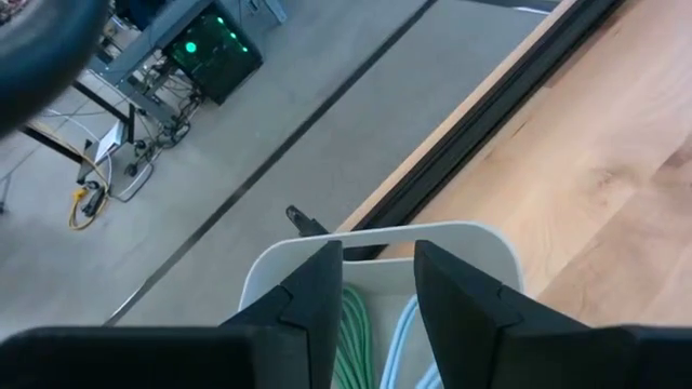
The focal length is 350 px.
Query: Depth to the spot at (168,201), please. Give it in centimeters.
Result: Maybe 223.5cm.
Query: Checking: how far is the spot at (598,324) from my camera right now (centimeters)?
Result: Approximately 17.9cm.
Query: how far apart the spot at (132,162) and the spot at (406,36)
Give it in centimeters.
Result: Straight line: 232.2cm.
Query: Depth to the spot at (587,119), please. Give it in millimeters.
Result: The camera is 238mm from the spot at (587,119).
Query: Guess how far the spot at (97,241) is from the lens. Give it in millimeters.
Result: About 2415mm.
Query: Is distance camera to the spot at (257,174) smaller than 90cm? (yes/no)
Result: No.
